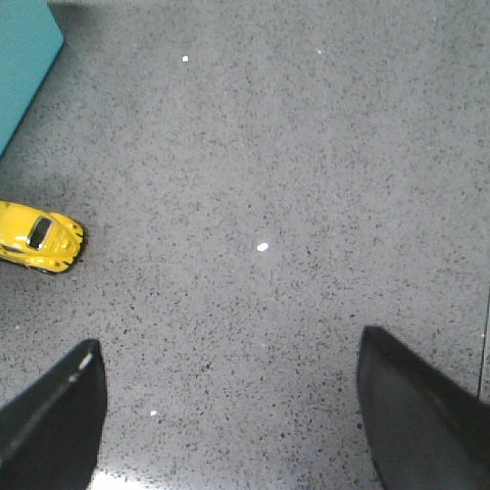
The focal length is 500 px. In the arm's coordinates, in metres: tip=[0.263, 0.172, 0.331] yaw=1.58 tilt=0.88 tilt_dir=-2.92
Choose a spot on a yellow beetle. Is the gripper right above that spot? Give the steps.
Yellow beetle: at (19, 234)
Where the gripper would land: (334, 453)
Gap right in the image ≈ -0.212 m
Gap up in the image ≈ 0.156 m
Image right, in the arm's axes = (cos(yaw), sin(yaw)) = (cos(1.58), sin(1.58)) = (-0.009, 1.000)
Image up, in the arm's axes = (-sin(yaw), cos(yaw)) = (-1.000, -0.009)
Move = gap right × image right + gap up × image up = -0.212 × (-0.009, 1.000) + 0.156 × (-1.000, -0.009) = (-0.154, -0.213) m
New position = tip + move = (0.263, 0.172) + (-0.154, -0.213) = (0.109, -0.041) m
Distance to move = √((-0.154)² + (-0.213)²) = 0.263 m
Lined up (within 0.02 m)? 0.263 ≥ 0.02, so no
